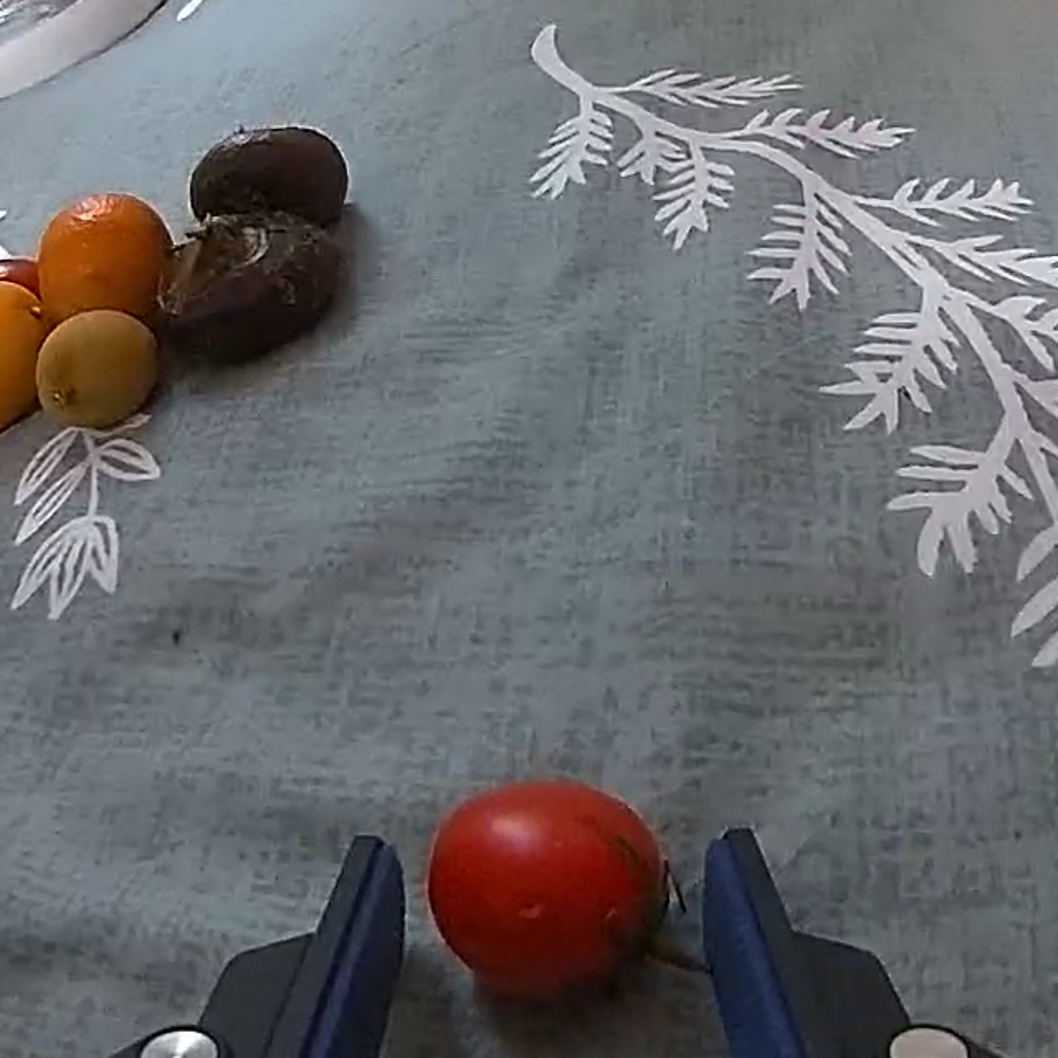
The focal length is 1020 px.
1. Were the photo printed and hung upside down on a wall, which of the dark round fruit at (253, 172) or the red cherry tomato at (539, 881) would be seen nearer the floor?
the dark round fruit
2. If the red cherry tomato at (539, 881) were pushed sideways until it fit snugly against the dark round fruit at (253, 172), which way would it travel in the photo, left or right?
left
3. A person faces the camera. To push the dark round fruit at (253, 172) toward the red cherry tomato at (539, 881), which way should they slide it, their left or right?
left
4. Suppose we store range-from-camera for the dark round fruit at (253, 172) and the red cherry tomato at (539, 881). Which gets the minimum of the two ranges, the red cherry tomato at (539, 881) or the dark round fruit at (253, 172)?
the red cherry tomato
